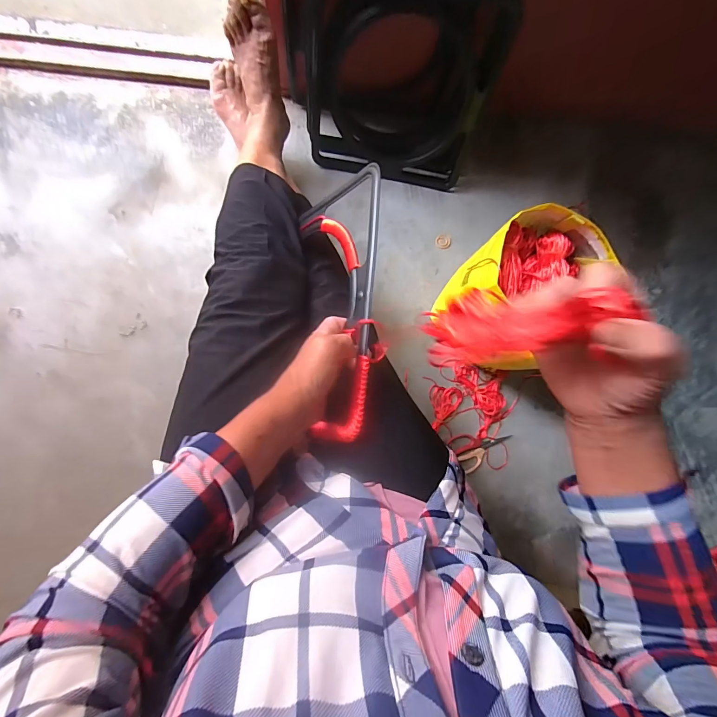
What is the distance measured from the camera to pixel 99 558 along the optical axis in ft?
0.795

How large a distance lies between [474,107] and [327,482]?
70.1cm

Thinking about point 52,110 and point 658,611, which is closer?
point 658,611

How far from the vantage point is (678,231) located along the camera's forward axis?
2.721 ft

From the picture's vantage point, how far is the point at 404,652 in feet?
0.719

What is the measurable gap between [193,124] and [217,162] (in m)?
0.096

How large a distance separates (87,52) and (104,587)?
98.8cm

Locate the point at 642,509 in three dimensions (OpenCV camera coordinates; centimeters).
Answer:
(22.0, 11.7, 27.8)

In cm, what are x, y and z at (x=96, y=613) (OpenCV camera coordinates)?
(-16.5, 16.1, 22.6)

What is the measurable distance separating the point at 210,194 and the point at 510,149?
0.714 metres

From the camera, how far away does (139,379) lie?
702 millimetres

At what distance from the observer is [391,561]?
0.267m

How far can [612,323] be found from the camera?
21.9 centimetres

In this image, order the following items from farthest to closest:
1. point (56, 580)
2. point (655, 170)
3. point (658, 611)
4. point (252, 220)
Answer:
point (655, 170)
point (252, 220)
point (658, 611)
point (56, 580)

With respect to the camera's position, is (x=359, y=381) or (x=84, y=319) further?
(x=84, y=319)

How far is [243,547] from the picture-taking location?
0.311 m

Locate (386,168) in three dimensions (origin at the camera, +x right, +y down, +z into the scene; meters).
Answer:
(0.060, -0.414, 0.779)

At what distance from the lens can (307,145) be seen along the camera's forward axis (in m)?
0.786

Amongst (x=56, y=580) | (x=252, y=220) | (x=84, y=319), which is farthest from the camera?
(x=84, y=319)

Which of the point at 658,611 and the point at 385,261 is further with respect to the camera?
the point at 385,261

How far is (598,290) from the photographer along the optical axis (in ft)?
0.759

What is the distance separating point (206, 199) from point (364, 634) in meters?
0.812

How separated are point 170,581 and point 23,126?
0.960 meters
